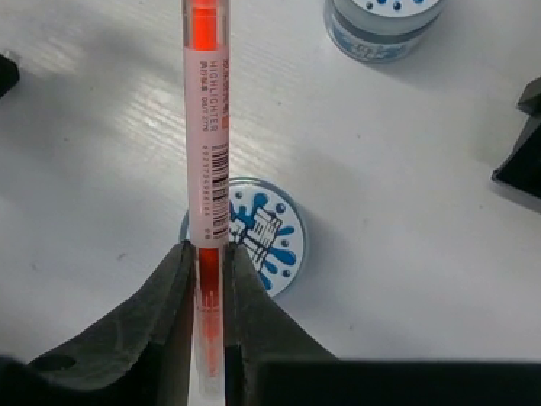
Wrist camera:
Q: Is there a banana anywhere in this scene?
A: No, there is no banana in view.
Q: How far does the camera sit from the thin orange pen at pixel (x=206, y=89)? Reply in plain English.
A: Roughly 0.121 m.
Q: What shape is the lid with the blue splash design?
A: Round.
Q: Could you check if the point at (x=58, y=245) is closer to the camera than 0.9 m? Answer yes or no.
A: yes
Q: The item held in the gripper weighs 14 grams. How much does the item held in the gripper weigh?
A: 14 grams.
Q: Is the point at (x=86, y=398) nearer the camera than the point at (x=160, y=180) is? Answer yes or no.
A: yes
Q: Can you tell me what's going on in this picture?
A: A dark gripper is holding an orange highlighter with a pink label above a pale surface, where two round containers with blue splash patterns are sitting.
